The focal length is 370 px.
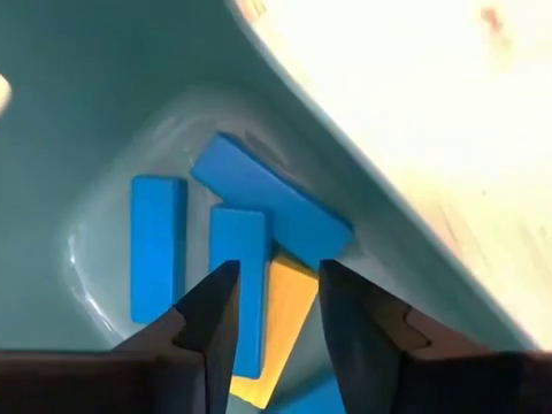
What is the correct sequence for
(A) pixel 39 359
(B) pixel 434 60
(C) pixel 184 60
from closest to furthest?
(A) pixel 39 359 < (C) pixel 184 60 < (B) pixel 434 60

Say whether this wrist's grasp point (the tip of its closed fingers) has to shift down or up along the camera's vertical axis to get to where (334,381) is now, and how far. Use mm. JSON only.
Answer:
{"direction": "down", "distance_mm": 64}

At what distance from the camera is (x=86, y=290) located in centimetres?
20.4

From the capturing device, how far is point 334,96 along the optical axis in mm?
174

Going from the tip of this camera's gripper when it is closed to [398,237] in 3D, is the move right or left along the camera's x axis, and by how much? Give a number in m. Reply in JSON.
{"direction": "right", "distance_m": 0.055}

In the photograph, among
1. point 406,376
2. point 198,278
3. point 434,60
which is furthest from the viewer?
point 198,278

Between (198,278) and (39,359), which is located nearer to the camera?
(39,359)

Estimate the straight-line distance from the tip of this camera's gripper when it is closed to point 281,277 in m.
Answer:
0.061

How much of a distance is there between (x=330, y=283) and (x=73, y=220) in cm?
16.2

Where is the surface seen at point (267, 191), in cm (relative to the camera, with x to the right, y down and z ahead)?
(-0.4, -0.7, 16.5)

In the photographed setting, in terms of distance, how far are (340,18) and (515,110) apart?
3.27 inches

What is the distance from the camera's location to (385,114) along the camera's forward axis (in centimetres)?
17.1

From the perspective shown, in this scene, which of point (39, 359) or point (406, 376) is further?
point (406, 376)

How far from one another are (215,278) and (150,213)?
0.101m

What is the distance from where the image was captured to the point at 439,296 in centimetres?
17.7

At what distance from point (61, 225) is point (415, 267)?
0.598 ft

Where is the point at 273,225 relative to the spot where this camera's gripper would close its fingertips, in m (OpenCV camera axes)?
(-0.003, -0.011, 0.056)

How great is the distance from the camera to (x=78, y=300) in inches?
7.93

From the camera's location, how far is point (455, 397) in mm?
48

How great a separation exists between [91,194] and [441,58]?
0.180m

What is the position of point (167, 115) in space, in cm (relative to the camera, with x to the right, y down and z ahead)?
(-5.4, -4.5, 17.9)

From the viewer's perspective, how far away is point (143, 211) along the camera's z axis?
176 mm

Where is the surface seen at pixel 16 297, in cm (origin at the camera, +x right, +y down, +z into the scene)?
(-12.8, 4.5, 17.2)

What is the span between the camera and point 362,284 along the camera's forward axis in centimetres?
8.7

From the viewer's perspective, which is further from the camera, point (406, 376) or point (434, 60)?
point (434, 60)

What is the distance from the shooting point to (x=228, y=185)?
167mm

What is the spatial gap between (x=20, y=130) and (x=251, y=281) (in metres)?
0.106
